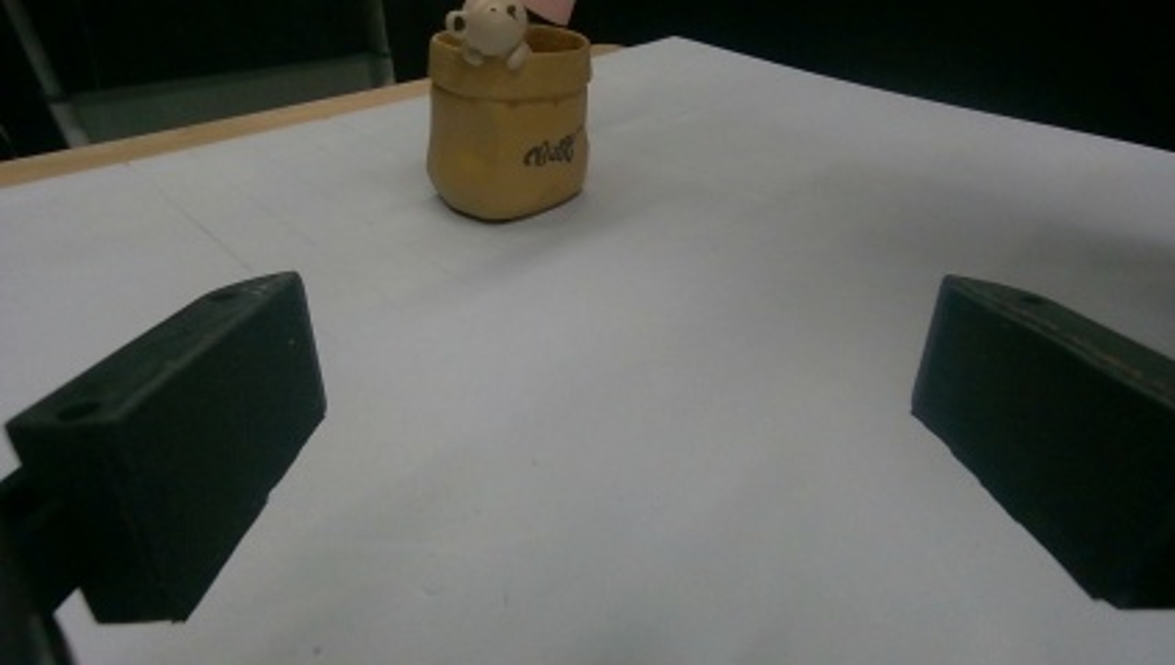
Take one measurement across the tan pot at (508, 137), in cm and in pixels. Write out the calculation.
Real span: about 7.4 cm
Edges: (430, 123), (583, 123)
Span in the image = 583 - 430 = 153 px
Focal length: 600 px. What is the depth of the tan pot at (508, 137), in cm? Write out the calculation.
Depth = focal length * real span / span in the image = 600 * 7.4 / 153 = 29.0 cm
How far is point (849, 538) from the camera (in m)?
0.167
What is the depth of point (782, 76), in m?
0.567
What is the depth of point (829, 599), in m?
0.152
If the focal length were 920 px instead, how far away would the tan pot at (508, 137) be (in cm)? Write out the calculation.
Depth = focal length * real span / span in the image = 920 * 7.4 / 153 = 44.5 cm
